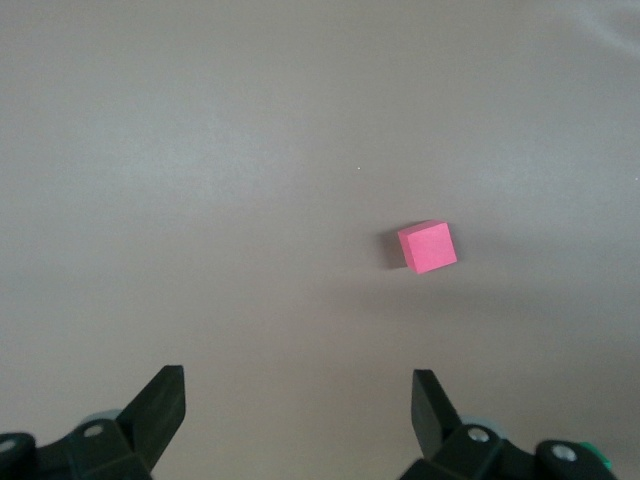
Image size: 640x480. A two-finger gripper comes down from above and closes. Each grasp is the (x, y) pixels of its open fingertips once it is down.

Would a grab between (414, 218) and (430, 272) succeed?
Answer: Yes

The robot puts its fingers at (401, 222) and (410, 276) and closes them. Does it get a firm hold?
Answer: Yes

